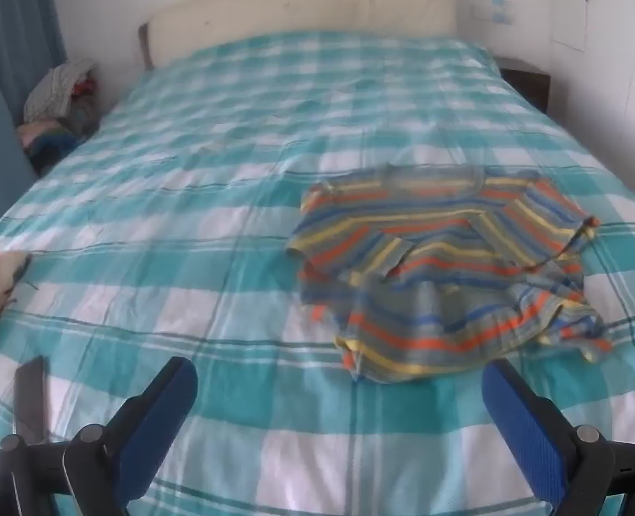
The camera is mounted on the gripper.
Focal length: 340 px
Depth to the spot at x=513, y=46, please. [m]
1.431 m.

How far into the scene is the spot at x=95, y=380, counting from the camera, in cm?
33.1 cm.

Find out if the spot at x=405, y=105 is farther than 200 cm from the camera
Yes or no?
No.

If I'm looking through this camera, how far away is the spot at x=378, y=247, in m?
0.432 m.

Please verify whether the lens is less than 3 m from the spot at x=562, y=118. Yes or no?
Yes.

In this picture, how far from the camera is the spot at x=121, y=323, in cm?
39.7 cm.

